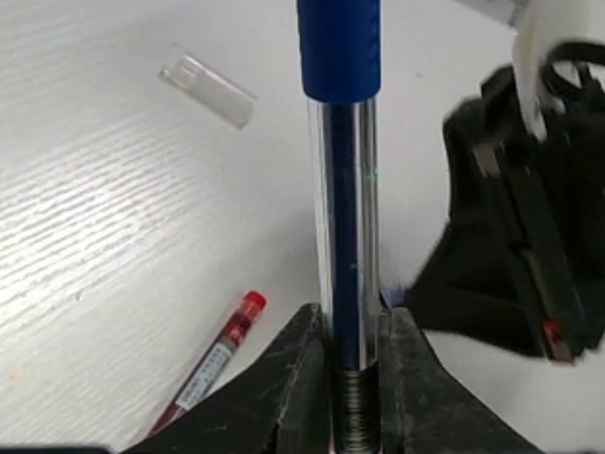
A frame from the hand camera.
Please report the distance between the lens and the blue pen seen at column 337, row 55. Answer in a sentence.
It's about 0.094 meters away.
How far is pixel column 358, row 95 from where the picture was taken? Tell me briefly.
Close to 0.097 meters.
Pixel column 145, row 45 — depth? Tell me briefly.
Around 0.353 meters.
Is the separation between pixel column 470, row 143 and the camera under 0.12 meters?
no
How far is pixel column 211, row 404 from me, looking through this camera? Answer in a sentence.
Pixel column 211, row 404 sits about 0.096 meters away.
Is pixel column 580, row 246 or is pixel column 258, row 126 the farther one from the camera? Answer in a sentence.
It's pixel column 258, row 126.
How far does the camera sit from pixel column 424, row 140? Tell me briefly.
About 0.405 meters.
